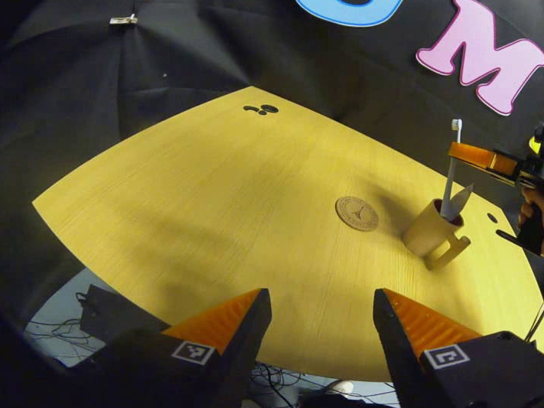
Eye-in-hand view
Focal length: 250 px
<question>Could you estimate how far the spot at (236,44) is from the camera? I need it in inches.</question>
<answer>23.2 in</answer>
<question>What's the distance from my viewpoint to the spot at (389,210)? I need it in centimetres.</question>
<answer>47.0 cm</answer>
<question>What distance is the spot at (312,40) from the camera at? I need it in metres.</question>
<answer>0.531 m</answer>
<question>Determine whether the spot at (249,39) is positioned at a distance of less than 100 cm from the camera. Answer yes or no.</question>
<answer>yes</answer>
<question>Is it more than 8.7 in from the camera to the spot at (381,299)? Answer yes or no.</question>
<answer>no</answer>
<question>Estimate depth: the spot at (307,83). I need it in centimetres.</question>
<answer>66.0 cm</answer>
